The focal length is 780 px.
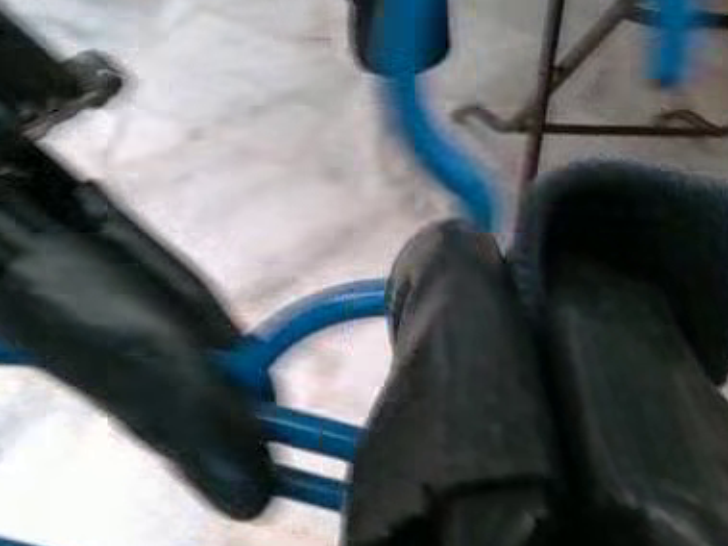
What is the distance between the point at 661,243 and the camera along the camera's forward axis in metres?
0.074

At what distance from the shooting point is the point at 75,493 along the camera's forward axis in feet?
2.849

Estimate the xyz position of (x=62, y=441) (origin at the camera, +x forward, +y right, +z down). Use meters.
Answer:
(0.903, -0.348, 0.196)

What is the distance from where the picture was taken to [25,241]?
0.142 meters

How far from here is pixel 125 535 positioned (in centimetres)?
84.2

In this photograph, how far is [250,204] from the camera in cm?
113.0

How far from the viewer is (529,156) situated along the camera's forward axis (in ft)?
3.056

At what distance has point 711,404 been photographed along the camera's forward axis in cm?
6.8

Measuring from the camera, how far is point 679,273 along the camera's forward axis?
74 millimetres

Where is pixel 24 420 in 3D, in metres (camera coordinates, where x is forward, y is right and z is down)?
(0.915, -0.396, 0.173)

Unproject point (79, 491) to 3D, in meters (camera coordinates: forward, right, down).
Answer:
(0.870, -0.318, 0.246)

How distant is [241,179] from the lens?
3.809 feet
